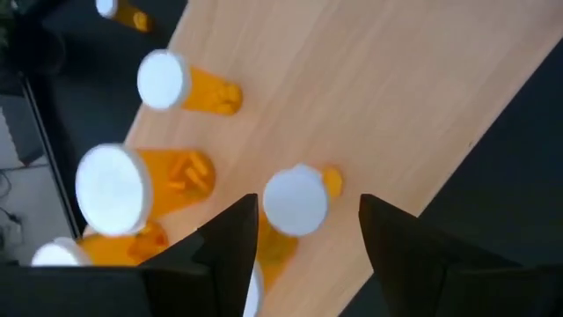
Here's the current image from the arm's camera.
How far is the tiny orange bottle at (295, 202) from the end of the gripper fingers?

0.7 cm.

